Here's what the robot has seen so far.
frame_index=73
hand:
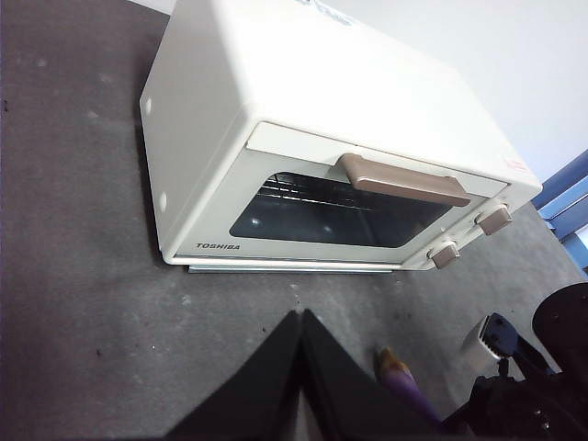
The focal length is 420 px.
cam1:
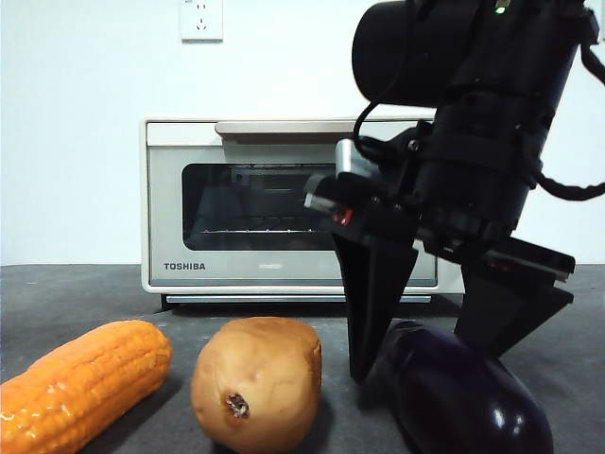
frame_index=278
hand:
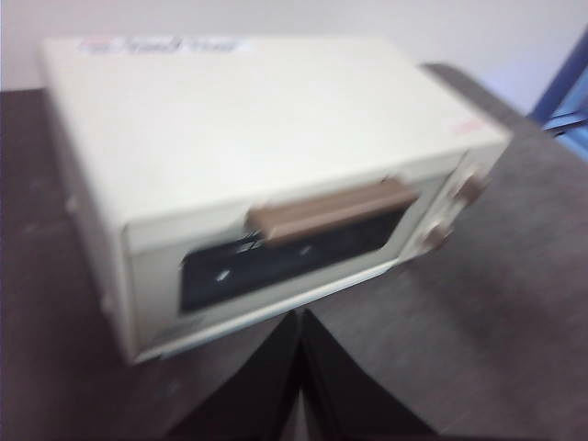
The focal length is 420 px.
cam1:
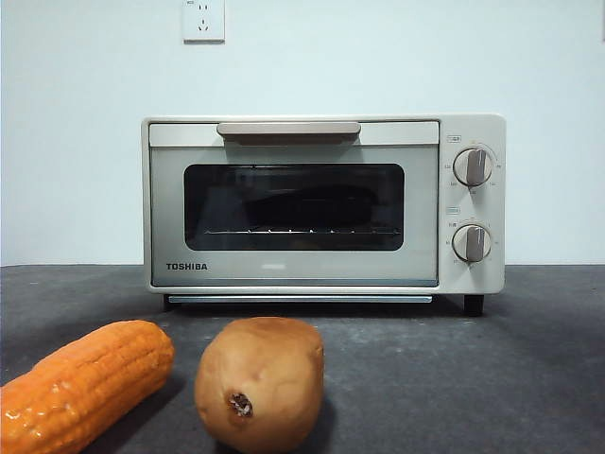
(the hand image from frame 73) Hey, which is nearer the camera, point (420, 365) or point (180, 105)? The closer one is point (180, 105).
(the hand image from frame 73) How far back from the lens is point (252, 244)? 380 mm, roughly.
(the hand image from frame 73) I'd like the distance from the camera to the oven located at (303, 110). It's about 270 mm away.
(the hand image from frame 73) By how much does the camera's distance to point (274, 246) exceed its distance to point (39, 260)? About 66 mm.
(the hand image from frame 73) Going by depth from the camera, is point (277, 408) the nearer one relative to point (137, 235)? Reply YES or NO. YES
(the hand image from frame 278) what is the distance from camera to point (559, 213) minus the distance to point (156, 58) Around 369 mm, I think.
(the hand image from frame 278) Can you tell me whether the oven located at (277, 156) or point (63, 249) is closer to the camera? The closer one is the oven located at (277, 156).
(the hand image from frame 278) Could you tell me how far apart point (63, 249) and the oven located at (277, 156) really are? I get 278 mm.
